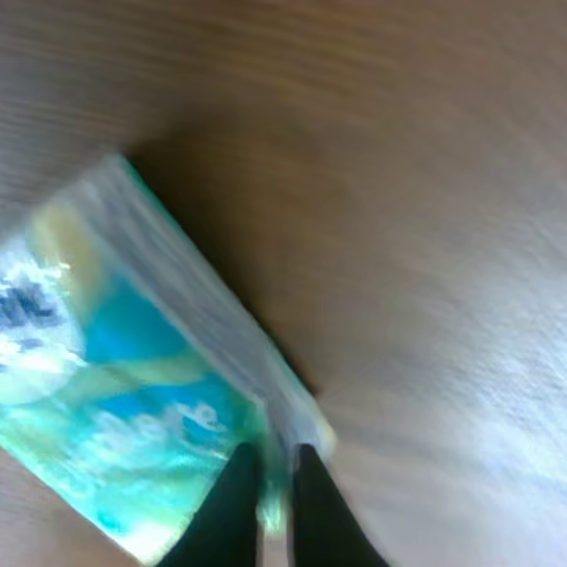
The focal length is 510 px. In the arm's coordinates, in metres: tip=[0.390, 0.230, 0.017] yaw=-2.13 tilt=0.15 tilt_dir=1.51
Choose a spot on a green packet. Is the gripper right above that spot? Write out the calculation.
Green packet: pixel (85, 340)
Where the gripper would land: (281, 412)
Error right in the image: about -0.035 m
Error up in the image: about 0.022 m
Image right, in the arm's axes = (cos(yaw), sin(yaw)) = (cos(-2.13), sin(-2.13)) = (-0.531, -0.848)
Image up, in the arm's axes = (-sin(yaw), cos(yaw)) = (0.848, -0.531)
Move = error right * image right + error up * image up = -0.035 * (-0.531, -0.848) + 0.022 * (0.848, -0.531) = (0.037, 0.018) m
New position = tip + move = (0.390, 0.230) + (0.037, 0.018) = (0.427, 0.248) m
Length of the move = sqrt(0.037^2 + 0.018^2) = 0.041 m
Lined up (within 0.02 m)? 0.041 >= 0.02, so no
